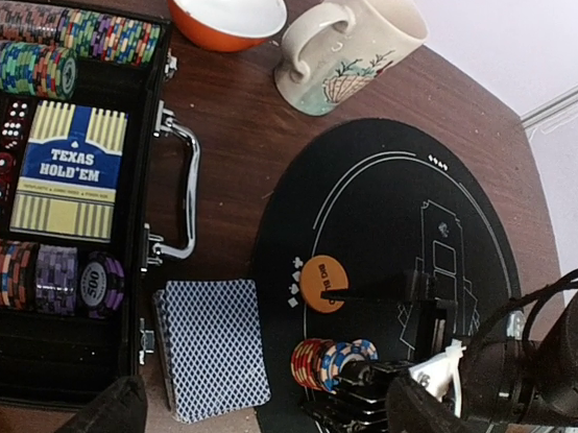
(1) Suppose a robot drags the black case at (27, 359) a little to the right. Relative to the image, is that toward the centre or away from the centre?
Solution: toward the centre
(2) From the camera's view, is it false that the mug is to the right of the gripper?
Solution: no
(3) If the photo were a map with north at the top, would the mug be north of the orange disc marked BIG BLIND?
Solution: yes
